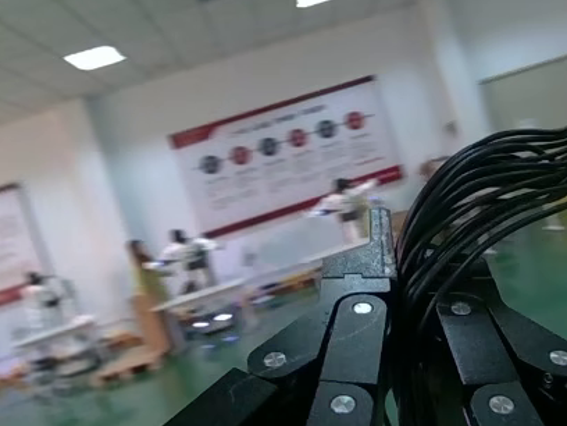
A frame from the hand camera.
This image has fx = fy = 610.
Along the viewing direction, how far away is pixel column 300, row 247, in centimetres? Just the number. 1026.1
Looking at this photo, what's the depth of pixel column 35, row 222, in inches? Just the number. 390.1
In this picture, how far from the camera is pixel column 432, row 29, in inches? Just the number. 421.5
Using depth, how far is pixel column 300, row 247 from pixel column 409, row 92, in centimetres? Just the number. 349.5
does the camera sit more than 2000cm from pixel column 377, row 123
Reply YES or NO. NO.
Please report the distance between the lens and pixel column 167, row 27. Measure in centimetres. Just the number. 851.1
